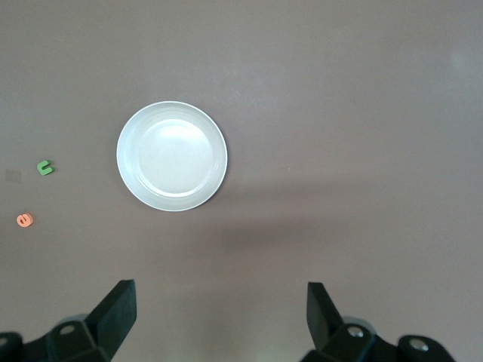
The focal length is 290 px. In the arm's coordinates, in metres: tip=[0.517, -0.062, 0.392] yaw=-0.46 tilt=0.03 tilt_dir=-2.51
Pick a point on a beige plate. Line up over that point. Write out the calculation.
Beige plate: pixel (172, 156)
Spot straight below the gripper: (238, 184)
Offset right in the picture: about -0.121 m
Offset up in the picture: about 0.055 m
Picture right, in the arm's axes = (cos(yaw), sin(yaw)) = (cos(-0.46), sin(-0.46)) = (0.896, -0.444)
Picture up, in the arm's axes = (-sin(yaw), cos(yaw)) = (0.444, 0.896)
Move = offset right * picture right + offset up * picture up = -0.121 * (0.896, -0.444) + 0.055 * (0.444, 0.896) = (-0.084, 0.103) m
Goal = tip + move = (0.517, -0.062) + (-0.084, 0.103) = (0.433, 0.041) m
Length of the move = sqrt((-0.084)^2 + 0.103^2) = 0.133 m
Lined up before moving (within 0.02 m)? 0.133 >= 0.02, so no
